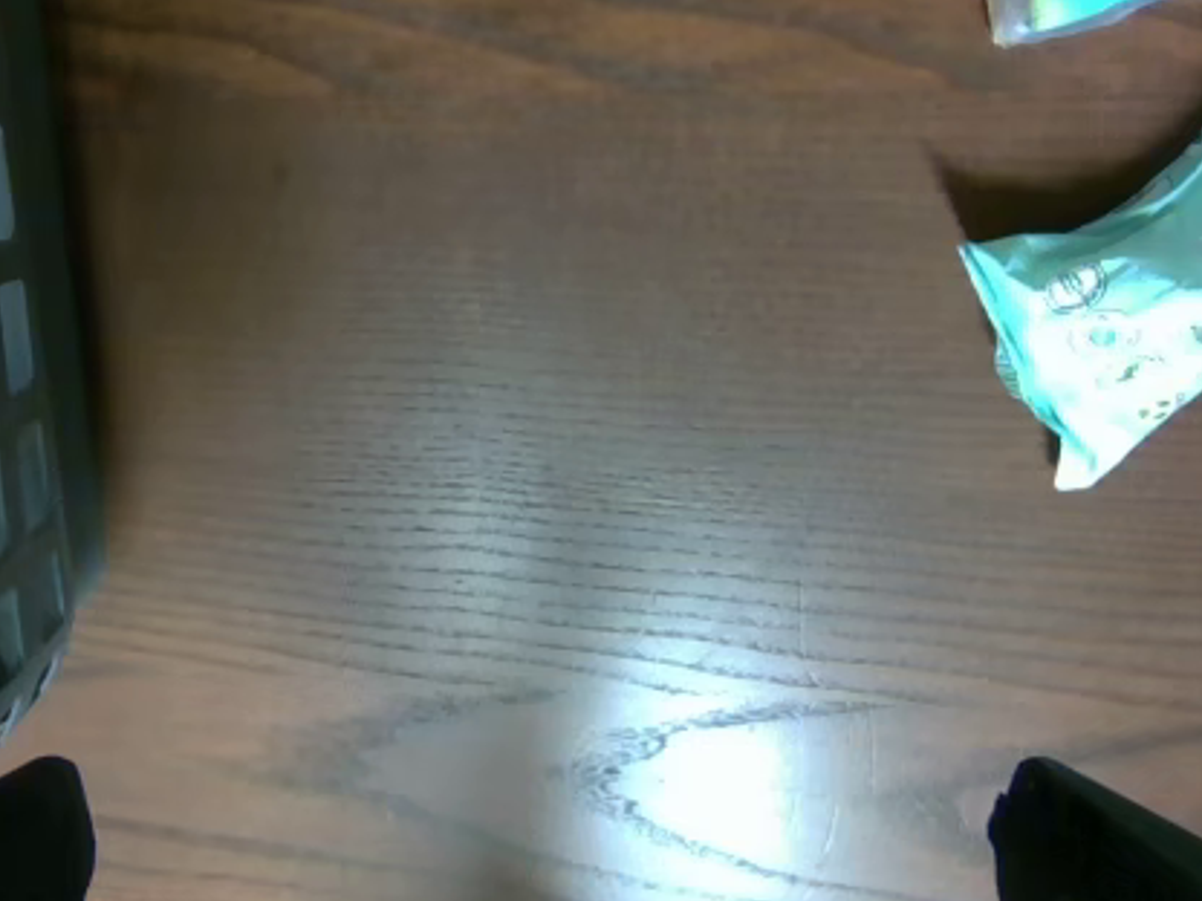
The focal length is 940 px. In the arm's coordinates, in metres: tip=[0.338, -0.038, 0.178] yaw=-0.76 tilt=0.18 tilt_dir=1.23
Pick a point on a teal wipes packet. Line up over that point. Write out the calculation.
Teal wipes packet: pixel (1134, 304)
Spot straight below the gripper: (577, 414)
Offset right in the image ≈ 0.129 m
Offset up in the image ≈ 0.040 m
Image right, in the arm's axes = (cos(yaw), sin(yaw)) = (cos(-0.76), sin(-0.76)) = (0.725, -0.689)
Image up, in the arm's axes = (-sin(yaw), cos(yaw)) = (0.689, 0.725)
Move = offset right × image right + offset up × image up = 0.129 × (0.725, -0.689) + 0.040 × (0.689, 0.725) = (0.121, -0.060) m
New position = tip + move = (0.338, -0.038) + (0.121, -0.060) = (0.459, -0.098) m
Length of the move = √(0.121² + (-0.060)²) = 0.135 m
Already lined up (within 0.02 m)? 0.135 ≥ 0.02, so no
